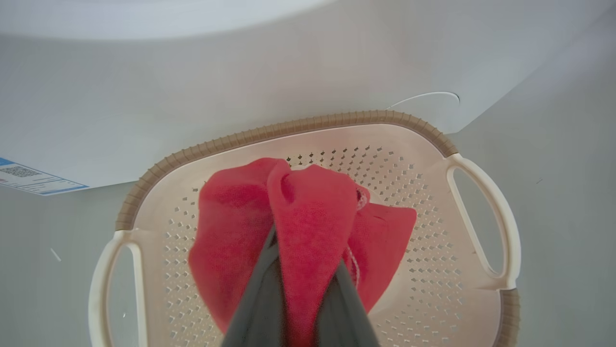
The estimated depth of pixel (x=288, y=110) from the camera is 226 millimeters.
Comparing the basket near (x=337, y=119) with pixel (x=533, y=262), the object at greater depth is pixel (x=533, y=262).
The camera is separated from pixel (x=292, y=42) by 153 millimeters.
